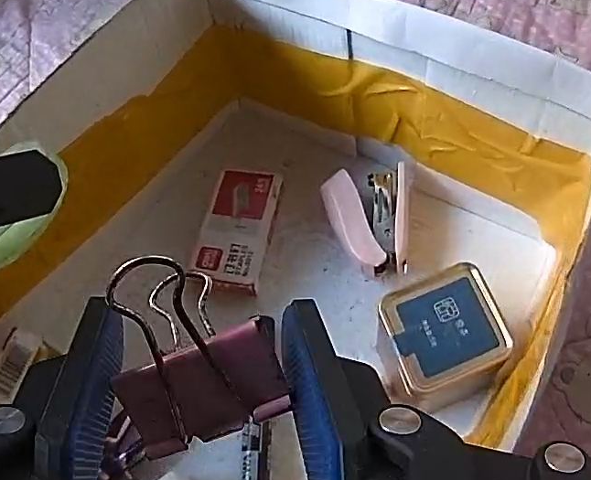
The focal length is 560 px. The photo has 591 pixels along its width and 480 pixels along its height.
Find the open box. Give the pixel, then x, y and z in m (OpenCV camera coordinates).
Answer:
(476, 84), at (0.080, -0.064, 0.229)

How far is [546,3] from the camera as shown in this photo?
0.378 meters

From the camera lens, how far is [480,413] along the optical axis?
0.245m

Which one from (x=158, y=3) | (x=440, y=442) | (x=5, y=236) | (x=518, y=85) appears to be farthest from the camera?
(x=158, y=3)

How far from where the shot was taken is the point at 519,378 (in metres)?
0.200

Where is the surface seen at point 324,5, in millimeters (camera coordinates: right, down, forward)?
(15, -105, 239)

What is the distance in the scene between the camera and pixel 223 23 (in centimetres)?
28.9

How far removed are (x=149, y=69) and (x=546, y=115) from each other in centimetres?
19.4

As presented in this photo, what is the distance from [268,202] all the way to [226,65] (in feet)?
0.287

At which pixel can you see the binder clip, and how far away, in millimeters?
(206, 377), 116 millimeters

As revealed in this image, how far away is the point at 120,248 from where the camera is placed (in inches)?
12.35

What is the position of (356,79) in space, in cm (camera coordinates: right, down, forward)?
(3.1, -7.8, 27.0)

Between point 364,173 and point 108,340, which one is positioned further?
point 364,173

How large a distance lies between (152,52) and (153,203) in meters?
0.094

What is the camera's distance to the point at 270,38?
0.280 metres

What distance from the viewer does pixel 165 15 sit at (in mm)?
264

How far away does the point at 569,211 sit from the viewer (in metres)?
0.246

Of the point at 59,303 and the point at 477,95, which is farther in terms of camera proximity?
the point at 59,303

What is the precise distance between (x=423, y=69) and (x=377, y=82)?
3.1 cm
